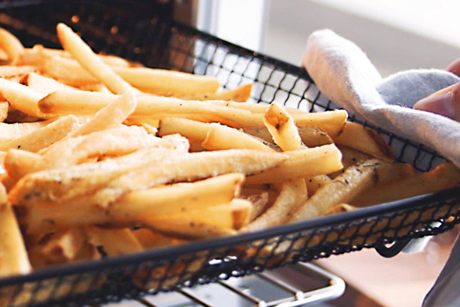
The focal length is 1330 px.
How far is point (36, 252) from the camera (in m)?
0.475
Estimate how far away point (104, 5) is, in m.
0.707
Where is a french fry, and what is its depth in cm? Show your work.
Position in the image: (190, 171)
Endpoints: (95, 195), (282, 153)
Span in pixels = √((282 - 95)² + (195 - 153)²) = 192 px
Physical span ≈ 7.1 cm
Distance = focal length · physical span / span in pixels = 1330 · 7.1 / 192 = 49.2 cm
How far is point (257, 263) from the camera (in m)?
0.485
